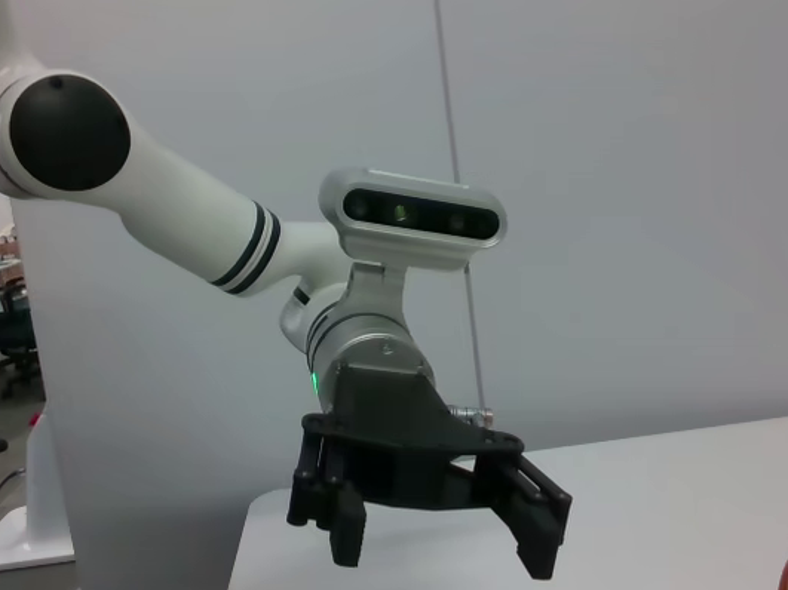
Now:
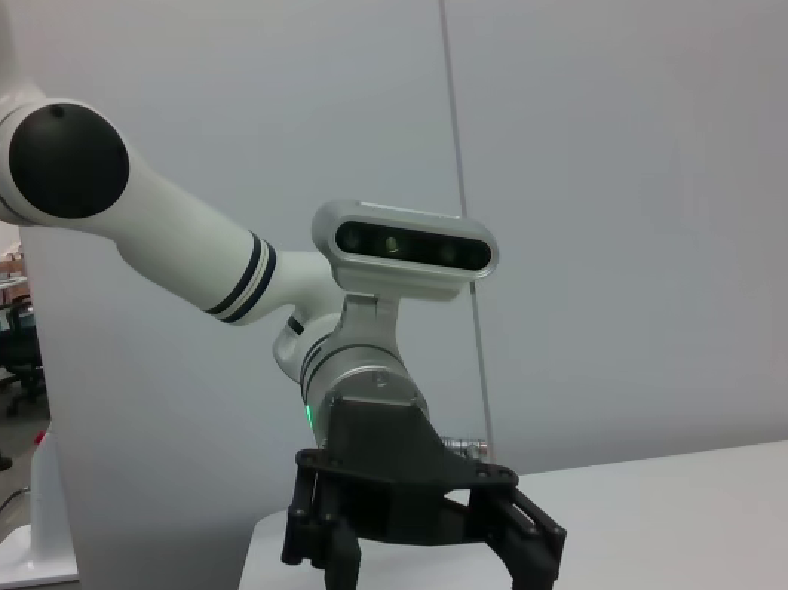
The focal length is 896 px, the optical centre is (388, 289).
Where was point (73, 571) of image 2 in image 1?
[69, 552]
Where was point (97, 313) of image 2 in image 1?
[94, 292]
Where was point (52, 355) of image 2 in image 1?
[49, 334]
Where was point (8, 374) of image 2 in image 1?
[2, 357]
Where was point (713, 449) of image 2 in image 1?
[709, 427]
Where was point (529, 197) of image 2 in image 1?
[527, 176]
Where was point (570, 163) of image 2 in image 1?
[568, 142]
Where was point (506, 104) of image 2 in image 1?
[505, 82]
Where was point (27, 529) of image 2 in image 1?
[22, 511]
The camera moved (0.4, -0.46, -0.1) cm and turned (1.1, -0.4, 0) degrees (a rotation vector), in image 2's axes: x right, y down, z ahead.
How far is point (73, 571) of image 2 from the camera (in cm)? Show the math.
In image 1: (69, 552)
Lens distortion: small
With the camera's turn undone = (69, 552) rotated by (-1.1, 0.4, 0) degrees = (74, 570)
Disparity in x = 74 - 73 = 1 px, too small to triangulate
Depth by eye ~ 204.0 cm
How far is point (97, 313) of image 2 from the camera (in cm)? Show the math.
In image 1: (94, 292)
Lens distortion: small
With the camera's turn undone = (94, 292) rotated by (-1.1, 0.4, 0) degrees = (101, 309)
Disparity in x = 101 - 97 = 4 px, too small to triangulate
Depth by eye ~ 87.1 cm
